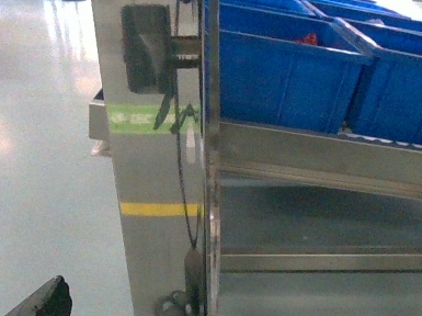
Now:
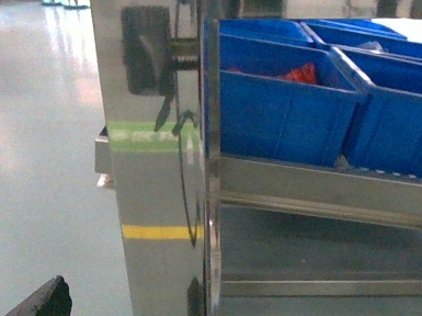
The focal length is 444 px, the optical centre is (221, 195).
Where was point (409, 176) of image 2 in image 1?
[415, 145]
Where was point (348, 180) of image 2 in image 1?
[352, 148]
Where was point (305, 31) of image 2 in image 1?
[307, 7]
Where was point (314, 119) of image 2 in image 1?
[317, 83]
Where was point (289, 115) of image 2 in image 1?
[292, 80]
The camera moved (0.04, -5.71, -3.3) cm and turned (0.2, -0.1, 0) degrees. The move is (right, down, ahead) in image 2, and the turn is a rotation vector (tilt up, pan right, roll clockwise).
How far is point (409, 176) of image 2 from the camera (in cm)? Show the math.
Same point in image 1: (415, 145)
Lens distortion: small
With the camera's turn undone = (415, 145) rotated by (-0.2, 0.1, 0) degrees = (416, 147)
Parallax in y = 147 - 176 = -29 px
Pixels from centre = 147 - 195 = -48 px
Depth = (focal length * move down - pixels from centre * move ahead) / parallax = (444 * (-5.71) - (-48) * (-3.3)) / (-29) = (-2535.24 - 158.4) / (-29) = -2693.64 / (-29) = 92.9 cm
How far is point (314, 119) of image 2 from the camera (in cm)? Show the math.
Same point in image 1: (317, 83)
Lens distortion: small
With the camera's turn undone = (317, 83) rotated by (-0.2, 0.1, 0) degrees = (318, 85)
Parallax in y = 85 - 119 = -34 px
Pixels from centre = 85 - 195 = -110 px
Depth = (focal length * move down - pixels from centre * move ahead) / parallax = (444 * (-5.71) - (-110) * (-3.3)) / (-34) = (-2535.24 - 363) / (-34) = -2898.24 / (-34) = 85.2 cm
